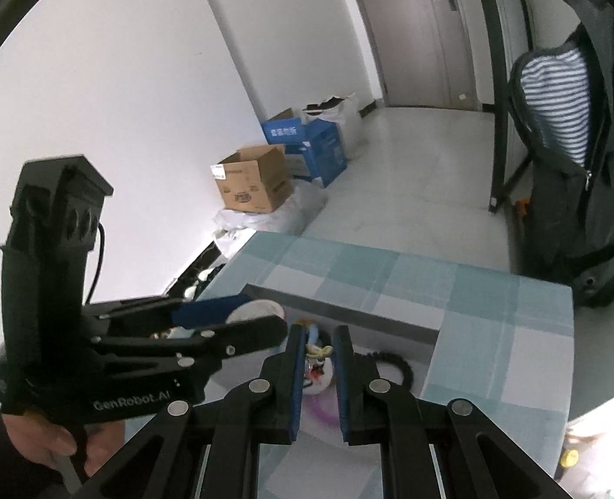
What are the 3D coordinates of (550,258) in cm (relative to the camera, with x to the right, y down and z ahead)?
(32.5, 0.6, 24.8)

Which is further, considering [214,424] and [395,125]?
[395,125]

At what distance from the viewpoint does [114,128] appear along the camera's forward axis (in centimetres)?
70.4

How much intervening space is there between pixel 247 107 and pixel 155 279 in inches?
34.54

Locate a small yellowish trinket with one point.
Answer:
(316,350)

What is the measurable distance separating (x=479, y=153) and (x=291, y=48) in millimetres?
1224

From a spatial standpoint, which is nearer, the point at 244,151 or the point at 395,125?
the point at 244,151

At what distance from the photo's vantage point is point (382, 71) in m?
1.903

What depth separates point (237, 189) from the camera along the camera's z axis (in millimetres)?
1017

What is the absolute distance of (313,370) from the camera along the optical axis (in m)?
0.200

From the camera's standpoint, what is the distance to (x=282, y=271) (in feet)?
1.121

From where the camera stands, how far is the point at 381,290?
27.4 centimetres

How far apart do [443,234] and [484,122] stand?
132.2cm

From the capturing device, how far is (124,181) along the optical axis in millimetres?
799

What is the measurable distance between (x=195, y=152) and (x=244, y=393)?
3.683ft

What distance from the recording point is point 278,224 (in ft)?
3.290

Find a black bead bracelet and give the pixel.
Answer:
[393, 360]

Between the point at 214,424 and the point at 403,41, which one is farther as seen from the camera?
the point at 403,41

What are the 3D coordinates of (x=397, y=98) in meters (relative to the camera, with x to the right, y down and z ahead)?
(0.780, -1.359, 2.013)
